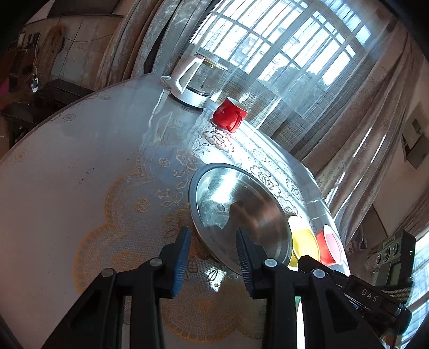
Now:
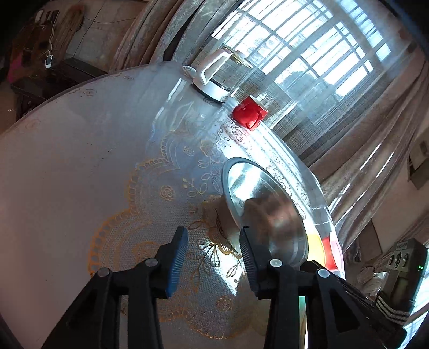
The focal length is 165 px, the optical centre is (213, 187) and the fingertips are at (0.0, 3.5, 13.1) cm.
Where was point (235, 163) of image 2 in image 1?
[208, 169]
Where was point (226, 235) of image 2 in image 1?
[203, 241]
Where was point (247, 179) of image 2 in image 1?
[224, 183]
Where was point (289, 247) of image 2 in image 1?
[272, 248]
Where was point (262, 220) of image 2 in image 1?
[245, 222]
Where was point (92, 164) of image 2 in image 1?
[73, 185]
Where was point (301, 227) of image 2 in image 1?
[286, 226]
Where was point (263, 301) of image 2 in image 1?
[257, 301]
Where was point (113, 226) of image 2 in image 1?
[94, 239]
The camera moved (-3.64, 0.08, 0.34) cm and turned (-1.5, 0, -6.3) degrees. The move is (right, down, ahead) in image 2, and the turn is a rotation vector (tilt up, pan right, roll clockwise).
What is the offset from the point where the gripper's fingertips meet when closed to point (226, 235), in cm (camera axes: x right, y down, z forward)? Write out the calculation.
Same point in image 1: (203, 241)
Lens distortion: small
Without the rotation = (203, 241) rotated by (1.5, 0, 6.3) degrees = (197, 235)
Disparity in x = 197 − 226 = -29 px
Pixels from centre = 197 − 213 = -16 px
Depth = (focal length × move right − pixels from centre × move ahead) ÷ disparity = (165 × (-3.64) − (-16) × 0.34) ÷ (-29) = (-600.6 − (-5.44)) ÷ (-29) = -595.16 ÷ (-29) = 20.5 cm
Right of the camera = (x − centre x) × depth ÷ focal length = (226 − 213) × 20.5 ÷ 165 = 1.6 cm
Down from the camera = (y − centre y) × depth ÷ focal length = (235 − 187) × 20.5 ÷ 165 = 6.0 cm
Offset = (right, down, depth) − fingertips = (1.6, 6.0, 20.5) − (0.0, 3.5, 13.1) = (1.6, 2.5, 7.4) cm
Would closing now pinch that exact spot? no
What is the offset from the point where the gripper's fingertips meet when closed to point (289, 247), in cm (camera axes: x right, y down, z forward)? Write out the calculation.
Same point in image 1: (272, 248)
Lens distortion: too large to triangulate
Depth ≈ 22.0 cm
Right of the camera ≈ 11.5 cm
Down from the camera ≈ 9.0 cm
Offset = (right, down, depth) − fingertips = (11.5, 9.0, 22.0) − (0.0, 3.5, 13.1) = (11.5, 5.5, 8.9) cm
Would closing now pinch that exact spot? no
